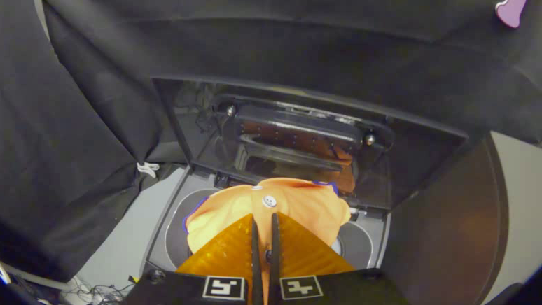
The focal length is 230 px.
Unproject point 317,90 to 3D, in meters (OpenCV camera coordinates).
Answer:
(0.131, -0.196, 0.599)

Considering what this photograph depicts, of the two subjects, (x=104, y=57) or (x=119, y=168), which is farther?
(x=119, y=168)

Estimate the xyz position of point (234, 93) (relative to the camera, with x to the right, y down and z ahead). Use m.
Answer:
(-0.035, -0.064, 0.206)

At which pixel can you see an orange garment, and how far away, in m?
[304, 205], 0.150 m

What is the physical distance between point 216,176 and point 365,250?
29.4cm

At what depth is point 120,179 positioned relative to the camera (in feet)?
3.40

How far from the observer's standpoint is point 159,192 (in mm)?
1226

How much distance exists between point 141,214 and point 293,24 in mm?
1333

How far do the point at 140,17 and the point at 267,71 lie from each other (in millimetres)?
406

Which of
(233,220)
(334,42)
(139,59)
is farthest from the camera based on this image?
(139,59)

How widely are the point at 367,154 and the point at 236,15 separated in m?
0.43

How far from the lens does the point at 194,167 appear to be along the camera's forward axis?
1.271 feet

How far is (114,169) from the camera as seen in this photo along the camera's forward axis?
37.88 inches

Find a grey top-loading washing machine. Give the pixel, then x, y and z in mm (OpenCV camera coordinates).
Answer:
(208,182), at (-108, 61, 380)

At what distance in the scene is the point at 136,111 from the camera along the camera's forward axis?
846 mm

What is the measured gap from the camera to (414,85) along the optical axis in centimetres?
50.0

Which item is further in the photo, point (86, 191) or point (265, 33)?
point (86, 191)

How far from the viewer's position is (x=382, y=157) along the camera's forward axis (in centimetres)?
23.1

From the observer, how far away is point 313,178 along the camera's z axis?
293mm
